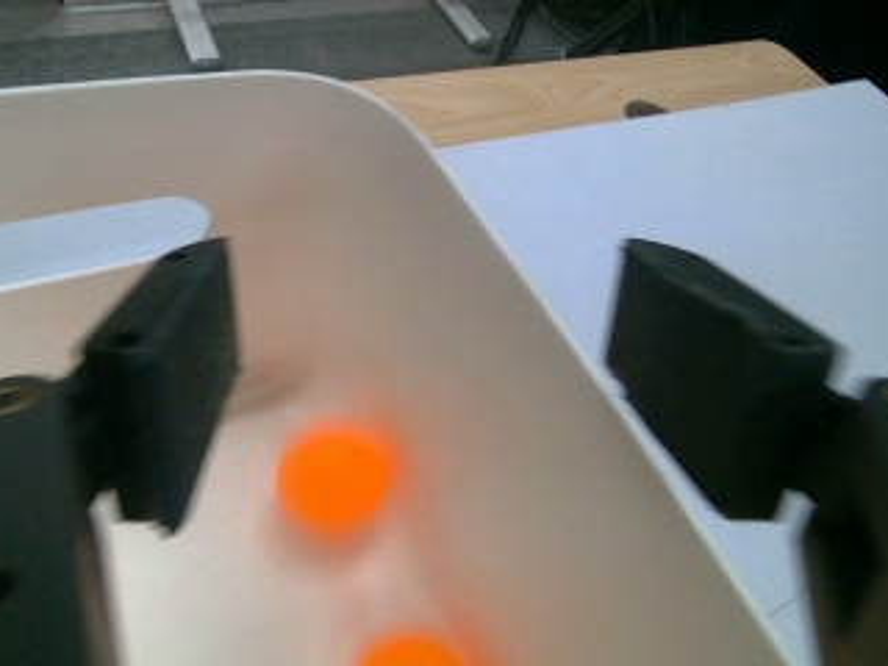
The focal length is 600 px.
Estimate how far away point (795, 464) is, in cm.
7.9
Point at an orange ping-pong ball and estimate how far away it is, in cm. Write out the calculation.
Location: (334, 478)
Endpoints: (335, 423), (335, 536)
Apparent span = 536 − 423 = 113 px
Real span ≈ 4.4 cm
Distance = focal length × real span ÷ apparent span = 600 × 4.4 ÷ 113 = 23.4 cm
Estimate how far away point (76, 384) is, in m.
0.078
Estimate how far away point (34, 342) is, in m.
0.189
